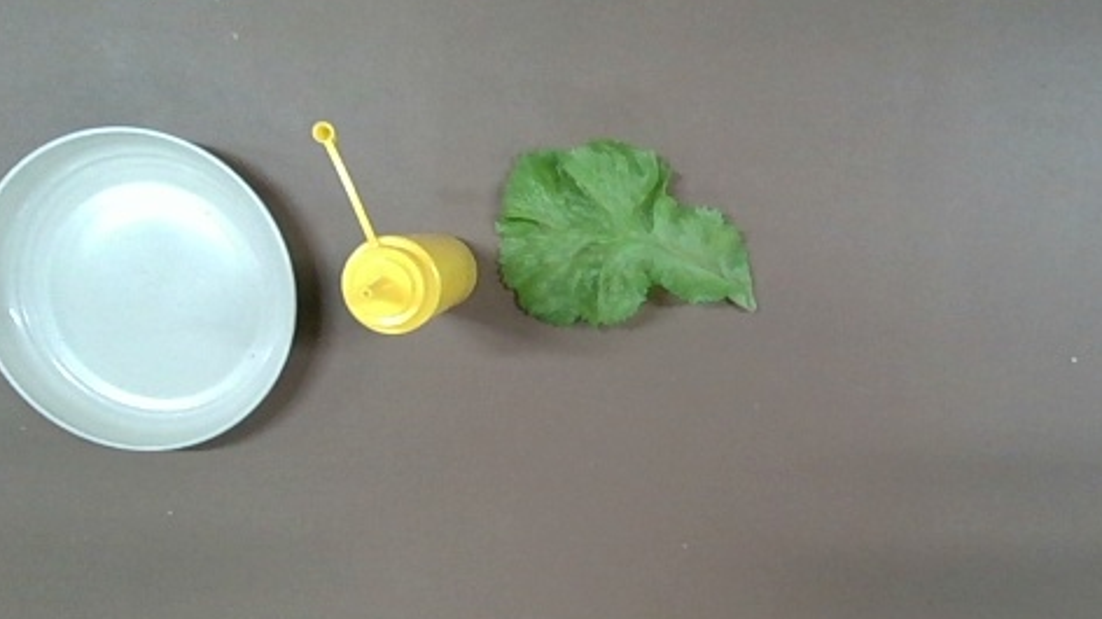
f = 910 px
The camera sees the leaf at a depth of 56 cm.
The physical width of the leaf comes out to 14 cm.
